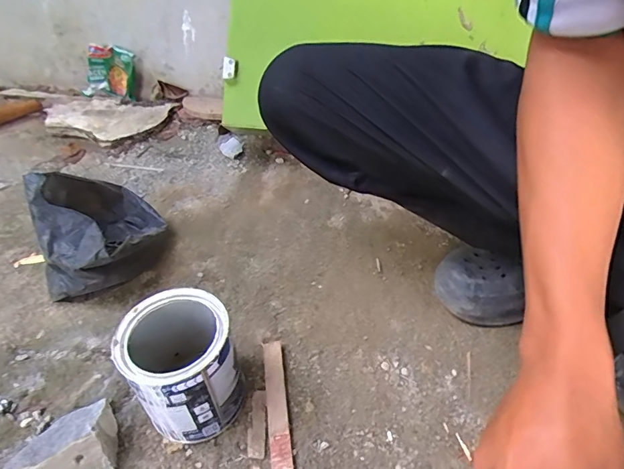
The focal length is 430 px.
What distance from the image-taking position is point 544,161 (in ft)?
0.966

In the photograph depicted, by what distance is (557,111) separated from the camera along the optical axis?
11.75 inches

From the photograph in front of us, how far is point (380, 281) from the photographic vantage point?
63.3 centimetres

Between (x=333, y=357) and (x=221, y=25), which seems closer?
(x=333, y=357)

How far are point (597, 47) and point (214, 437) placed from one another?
1.626 ft

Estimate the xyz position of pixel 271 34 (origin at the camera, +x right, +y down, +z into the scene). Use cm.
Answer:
(-7.3, -36.0, 77.0)

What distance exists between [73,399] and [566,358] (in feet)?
1.673

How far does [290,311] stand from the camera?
0.592 m

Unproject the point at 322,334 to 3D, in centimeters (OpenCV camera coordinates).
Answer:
(1.4, 13.2, 56.6)

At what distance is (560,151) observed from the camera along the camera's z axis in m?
0.291

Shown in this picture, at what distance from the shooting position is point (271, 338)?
560 mm

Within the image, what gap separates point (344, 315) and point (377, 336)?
0.176 ft

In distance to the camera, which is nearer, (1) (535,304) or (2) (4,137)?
(1) (535,304)

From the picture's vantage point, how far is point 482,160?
0.414 metres

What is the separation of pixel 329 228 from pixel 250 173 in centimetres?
22.1

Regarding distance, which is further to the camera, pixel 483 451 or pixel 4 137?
pixel 4 137

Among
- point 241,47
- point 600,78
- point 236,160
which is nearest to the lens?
point 600,78

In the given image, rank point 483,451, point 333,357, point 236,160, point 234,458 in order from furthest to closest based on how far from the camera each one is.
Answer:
1. point 236,160
2. point 333,357
3. point 234,458
4. point 483,451

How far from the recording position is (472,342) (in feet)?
1.821

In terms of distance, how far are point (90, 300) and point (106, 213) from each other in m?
0.155

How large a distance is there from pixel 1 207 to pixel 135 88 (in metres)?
0.434

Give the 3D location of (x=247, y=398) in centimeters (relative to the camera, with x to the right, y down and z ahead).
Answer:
(-7.5, 19.0, 49.4)

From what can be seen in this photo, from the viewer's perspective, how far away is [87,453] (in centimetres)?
42.3
